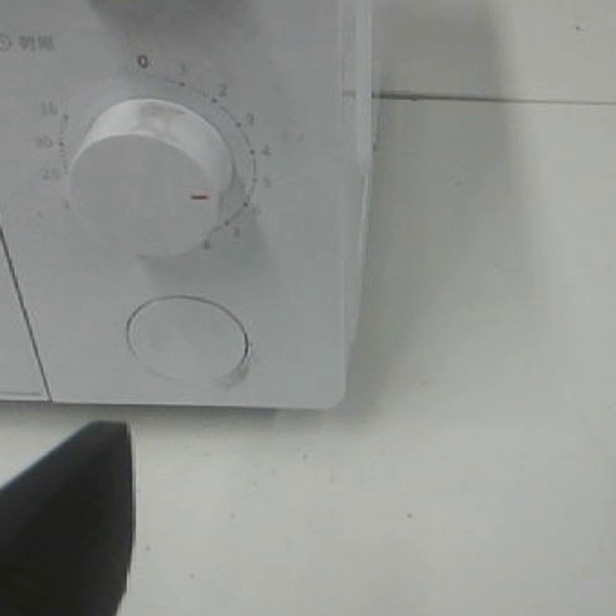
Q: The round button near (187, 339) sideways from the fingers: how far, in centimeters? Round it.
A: 6 centimeters to the left.
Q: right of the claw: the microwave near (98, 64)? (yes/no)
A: No.
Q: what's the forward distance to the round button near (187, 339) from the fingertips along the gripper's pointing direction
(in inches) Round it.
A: Around 6 inches.
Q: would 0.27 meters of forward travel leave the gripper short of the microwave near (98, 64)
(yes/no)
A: No.
